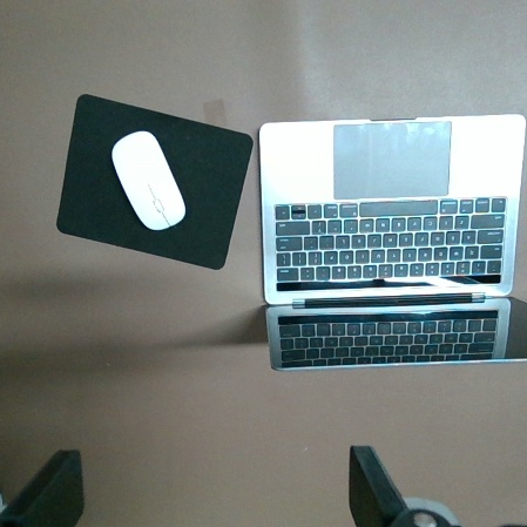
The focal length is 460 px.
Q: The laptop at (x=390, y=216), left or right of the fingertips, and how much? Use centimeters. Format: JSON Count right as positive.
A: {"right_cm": 17.8}
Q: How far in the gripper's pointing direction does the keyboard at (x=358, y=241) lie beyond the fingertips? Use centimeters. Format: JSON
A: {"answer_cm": 38.2}
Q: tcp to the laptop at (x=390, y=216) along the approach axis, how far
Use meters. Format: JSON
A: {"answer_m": 0.380}
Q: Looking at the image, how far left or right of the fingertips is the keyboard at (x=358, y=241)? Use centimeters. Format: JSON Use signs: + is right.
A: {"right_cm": 14.2}
